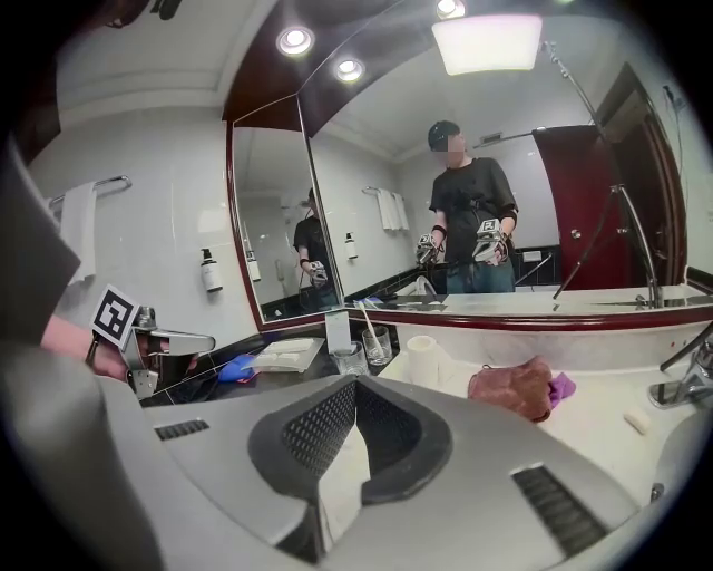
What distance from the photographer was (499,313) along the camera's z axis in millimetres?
306

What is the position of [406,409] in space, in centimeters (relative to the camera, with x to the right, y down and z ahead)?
(2.1, 5.3, 6.3)

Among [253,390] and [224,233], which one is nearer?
[253,390]

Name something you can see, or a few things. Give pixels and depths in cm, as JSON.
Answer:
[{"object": "cup", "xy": [379, 344], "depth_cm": 46.1}]

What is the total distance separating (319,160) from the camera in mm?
940

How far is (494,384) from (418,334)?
0.737 feet

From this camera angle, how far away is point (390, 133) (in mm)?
1194

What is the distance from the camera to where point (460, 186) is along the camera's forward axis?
2.467ft

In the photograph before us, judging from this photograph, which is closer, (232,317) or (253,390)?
(253,390)

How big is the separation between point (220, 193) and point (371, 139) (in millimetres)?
1392

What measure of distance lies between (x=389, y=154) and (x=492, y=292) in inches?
66.30

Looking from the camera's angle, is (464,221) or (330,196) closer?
(464,221)

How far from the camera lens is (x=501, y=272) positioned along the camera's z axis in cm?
74.4

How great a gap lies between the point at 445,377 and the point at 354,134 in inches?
67.73

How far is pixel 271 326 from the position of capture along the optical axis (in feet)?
2.18

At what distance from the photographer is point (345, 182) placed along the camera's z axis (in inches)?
43.62

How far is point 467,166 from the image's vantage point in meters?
0.70

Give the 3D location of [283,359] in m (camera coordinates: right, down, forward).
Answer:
(-0.246, 0.232, 0.499)
